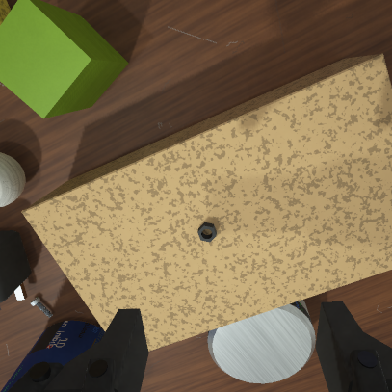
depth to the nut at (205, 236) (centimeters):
18.9
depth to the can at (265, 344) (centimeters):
24.7
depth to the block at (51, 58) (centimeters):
16.1
